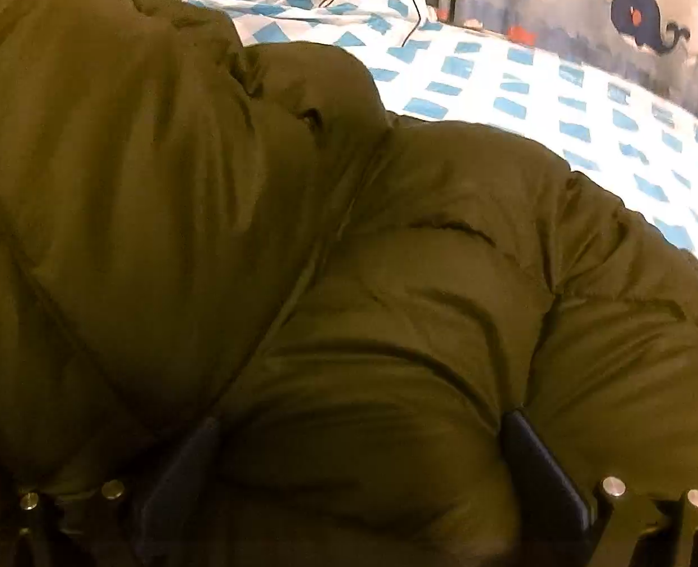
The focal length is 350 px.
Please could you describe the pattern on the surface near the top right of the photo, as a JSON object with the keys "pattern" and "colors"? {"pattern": "checked blocks", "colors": ["blue", "white"]}
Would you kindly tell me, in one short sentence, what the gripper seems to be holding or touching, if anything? The gripper's fingers appear to be up against a puffy olive-brown fabric item.
Taking depth into account, what's the distance between the bed sheet near (556, 107) and the surface at (544, 116)? Reply in plain English. approx 6 cm
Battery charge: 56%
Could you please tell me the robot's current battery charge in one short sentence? The battery charge is 56%.
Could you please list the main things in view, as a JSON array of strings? ["puffy olive-brown quilted item", "white and blue patterned sheet", "printed backdrop with a dark blue cartoon animal", "two gripper fingers"]
